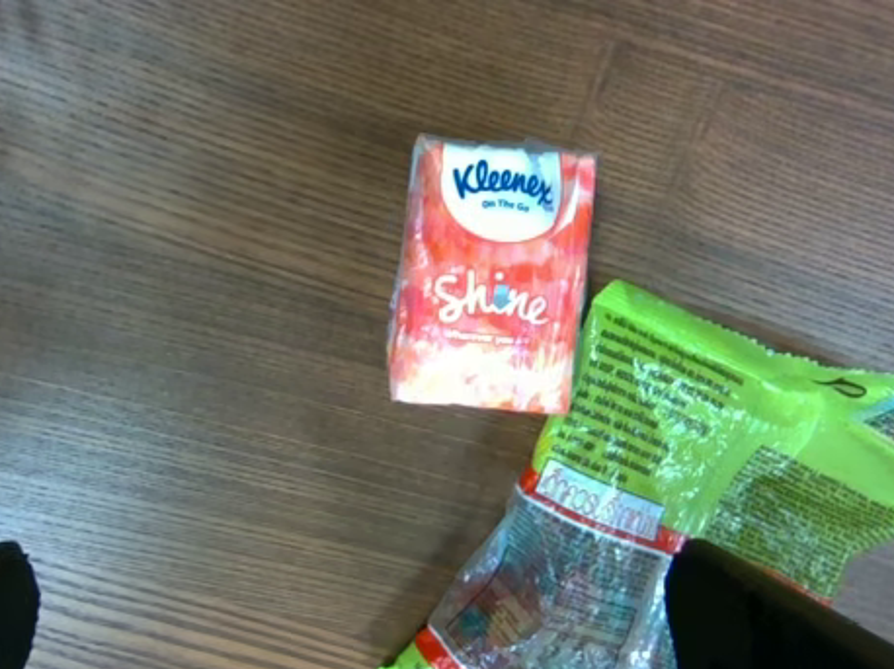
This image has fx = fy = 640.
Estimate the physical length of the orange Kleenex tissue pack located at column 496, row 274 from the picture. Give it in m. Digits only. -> 0.072
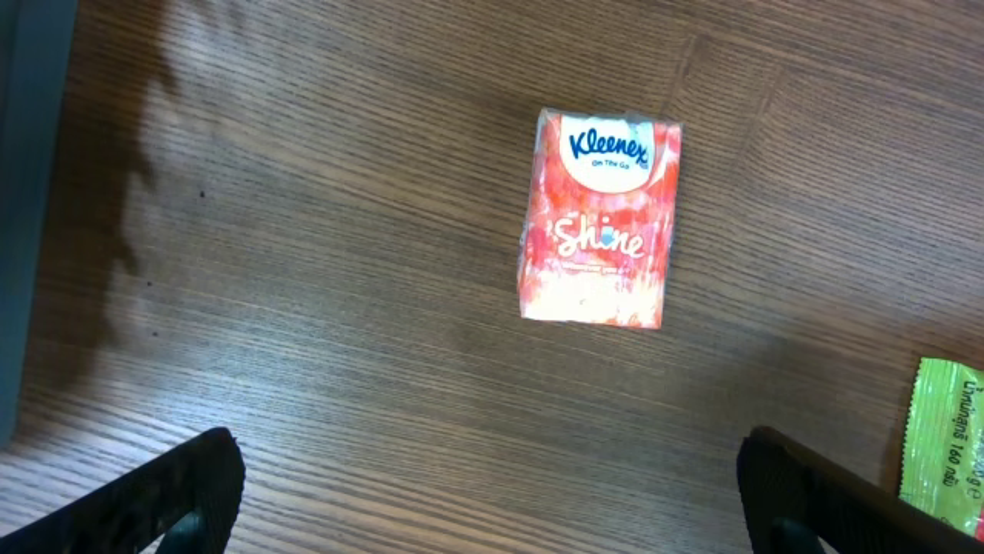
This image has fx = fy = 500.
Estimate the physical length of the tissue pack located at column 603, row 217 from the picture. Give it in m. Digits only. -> 0.073
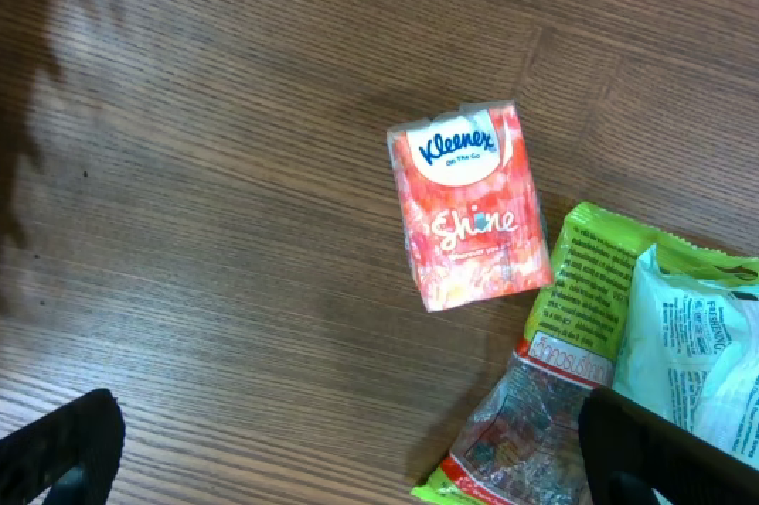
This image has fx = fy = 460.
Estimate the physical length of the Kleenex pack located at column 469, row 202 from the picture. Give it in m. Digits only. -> 0.074
